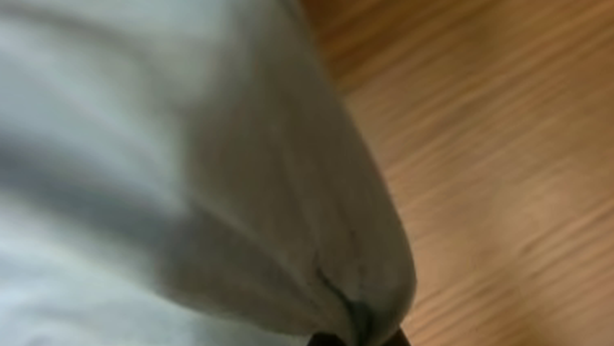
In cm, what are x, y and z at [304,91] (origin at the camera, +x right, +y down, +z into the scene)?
(-0.1, -4.1, 26.5)

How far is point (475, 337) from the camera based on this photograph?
1.069 feet

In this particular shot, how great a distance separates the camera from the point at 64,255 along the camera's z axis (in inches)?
12.04

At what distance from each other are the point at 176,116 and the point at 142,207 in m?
0.06

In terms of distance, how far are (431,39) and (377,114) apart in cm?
4.6

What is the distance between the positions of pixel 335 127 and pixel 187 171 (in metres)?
0.08

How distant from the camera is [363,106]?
26.6 cm

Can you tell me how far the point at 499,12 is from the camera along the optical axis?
0.24 metres

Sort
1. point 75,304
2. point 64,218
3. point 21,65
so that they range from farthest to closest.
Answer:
point 75,304, point 64,218, point 21,65

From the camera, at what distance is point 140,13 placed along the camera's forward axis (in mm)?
257

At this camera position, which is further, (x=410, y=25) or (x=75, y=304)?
(x=75, y=304)

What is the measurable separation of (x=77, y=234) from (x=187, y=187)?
0.07 meters

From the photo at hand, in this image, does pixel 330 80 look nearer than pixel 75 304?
Yes

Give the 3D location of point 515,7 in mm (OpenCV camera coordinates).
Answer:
(98, -78, 237)

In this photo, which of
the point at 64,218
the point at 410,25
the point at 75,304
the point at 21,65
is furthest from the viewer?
the point at 75,304

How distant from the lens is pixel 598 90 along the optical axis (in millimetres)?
250

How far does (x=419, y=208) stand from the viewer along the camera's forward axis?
28.9 centimetres

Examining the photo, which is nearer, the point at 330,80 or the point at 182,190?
the point at 330,80

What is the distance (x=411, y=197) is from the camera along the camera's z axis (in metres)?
0.29

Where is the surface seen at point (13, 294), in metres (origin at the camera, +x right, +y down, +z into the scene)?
(-0.170, 0.071, 0.325)

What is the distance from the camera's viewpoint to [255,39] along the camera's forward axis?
25.8 cm
